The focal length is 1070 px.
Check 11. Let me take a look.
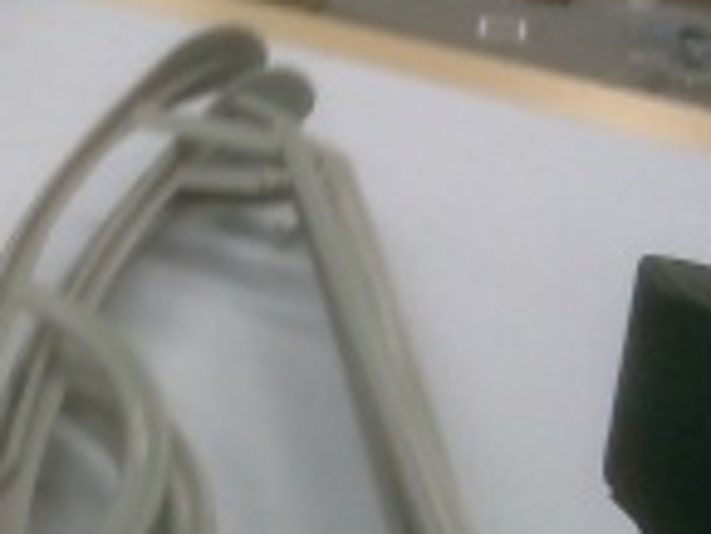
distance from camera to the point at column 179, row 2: 61.0 cm
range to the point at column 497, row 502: 28.7 cm
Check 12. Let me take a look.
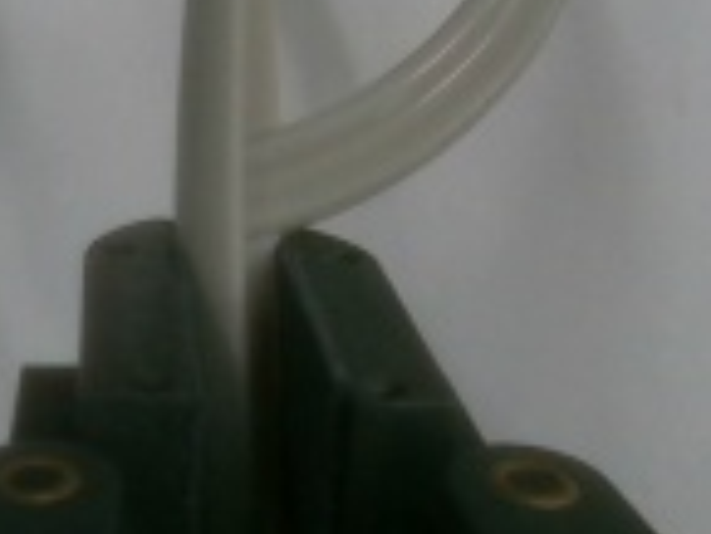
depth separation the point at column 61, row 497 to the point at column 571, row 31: 14.6 cm
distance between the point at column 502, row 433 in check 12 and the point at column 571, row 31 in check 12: 7.5 cm
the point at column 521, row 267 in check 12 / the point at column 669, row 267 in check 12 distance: 2.8 cm
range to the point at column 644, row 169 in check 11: 45.5 cm
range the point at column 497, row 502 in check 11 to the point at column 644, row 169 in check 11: 20.9 cm
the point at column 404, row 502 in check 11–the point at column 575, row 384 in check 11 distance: 10.7 cm
